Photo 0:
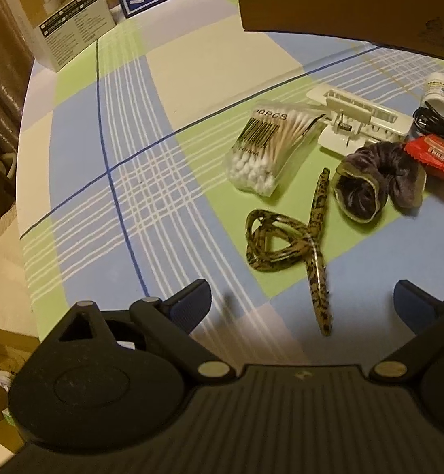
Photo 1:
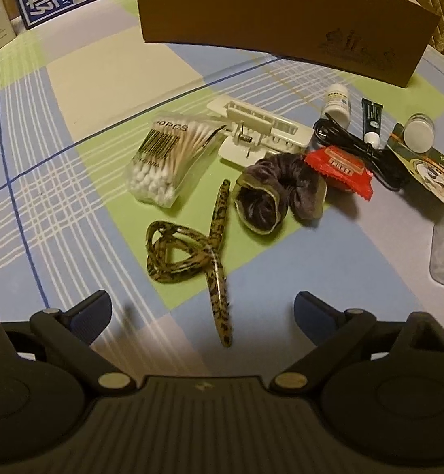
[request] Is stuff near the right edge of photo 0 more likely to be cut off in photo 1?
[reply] no
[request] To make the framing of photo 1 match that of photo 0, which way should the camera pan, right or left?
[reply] left
